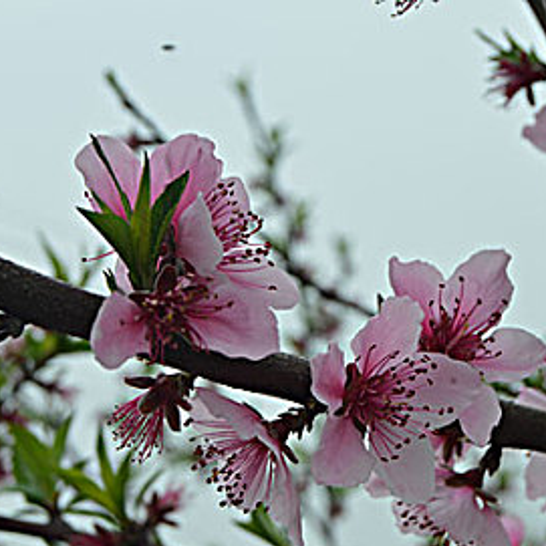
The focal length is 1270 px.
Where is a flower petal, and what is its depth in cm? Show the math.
Position in the image: (341, 454)
Edges: (333, 414), (345, 486)
Apparent size = sqrt((345 - 333)^2 + (486 - 414)^2) = 73 px
Physical size: about 1.6 cm
Depth = focal length * physical size / apparent size = 1270 * 1.6 / 73 = 27.8 cm
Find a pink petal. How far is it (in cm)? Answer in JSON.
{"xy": [287, 504], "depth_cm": 29.1}
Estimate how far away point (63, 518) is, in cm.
40.4
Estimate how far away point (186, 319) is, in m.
0.257
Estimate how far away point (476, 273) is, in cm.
30.4
